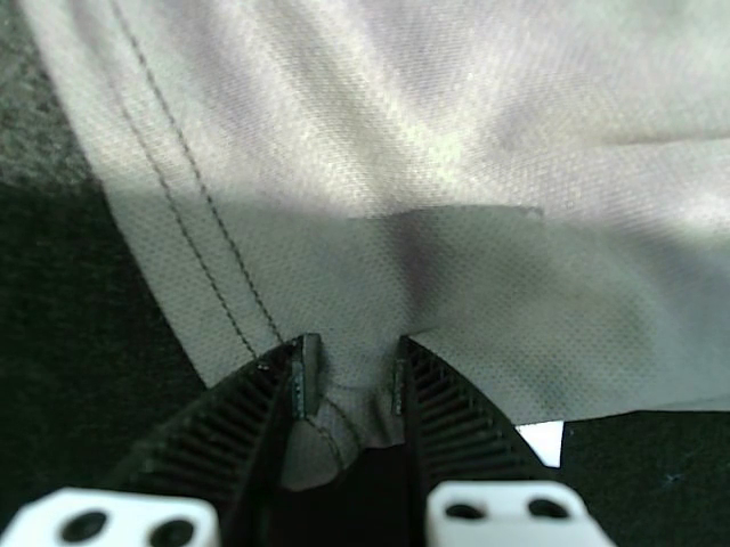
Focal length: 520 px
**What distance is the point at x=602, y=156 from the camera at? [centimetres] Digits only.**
13.0

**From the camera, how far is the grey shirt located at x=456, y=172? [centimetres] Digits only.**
12.6

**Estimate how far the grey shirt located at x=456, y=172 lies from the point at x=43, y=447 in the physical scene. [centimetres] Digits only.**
13.4

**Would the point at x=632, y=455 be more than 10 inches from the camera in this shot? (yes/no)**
No.

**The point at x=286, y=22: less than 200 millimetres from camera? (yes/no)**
Yes.

